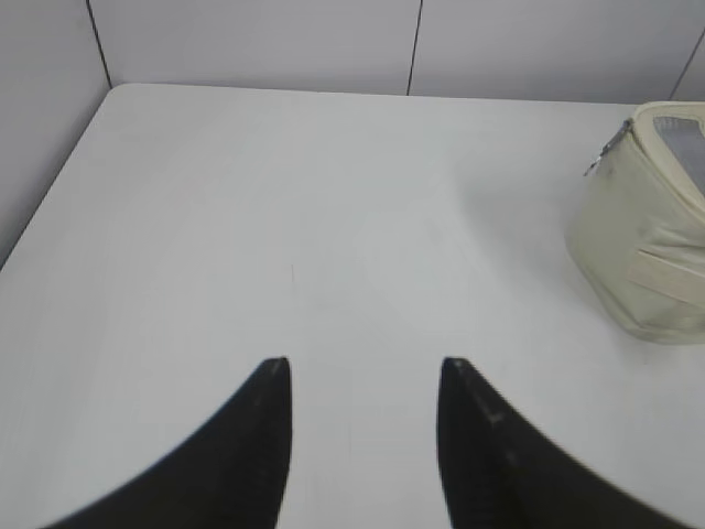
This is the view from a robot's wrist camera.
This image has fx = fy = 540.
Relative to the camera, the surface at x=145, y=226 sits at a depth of 42.4 cm.
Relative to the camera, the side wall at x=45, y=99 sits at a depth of 46.4 cm.
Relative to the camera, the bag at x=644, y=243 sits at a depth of 34.4 cm.
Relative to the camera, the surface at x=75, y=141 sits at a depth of 52.0 cm.
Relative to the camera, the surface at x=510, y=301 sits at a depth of 39.9 cm.
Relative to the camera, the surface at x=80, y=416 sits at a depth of 31.3 cm.
